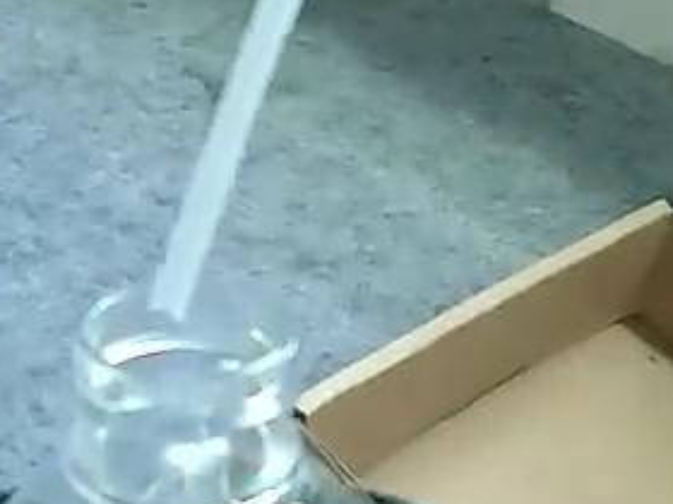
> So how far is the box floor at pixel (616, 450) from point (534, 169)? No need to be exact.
13 cm.
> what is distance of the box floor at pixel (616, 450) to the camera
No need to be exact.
30 cm.
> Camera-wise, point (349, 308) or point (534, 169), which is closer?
Point (349, 308).
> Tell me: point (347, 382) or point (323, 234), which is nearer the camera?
Point (347, 382).
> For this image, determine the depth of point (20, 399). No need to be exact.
28 cm.
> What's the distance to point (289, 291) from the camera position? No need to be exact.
33 cm.
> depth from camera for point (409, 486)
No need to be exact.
28 cm.
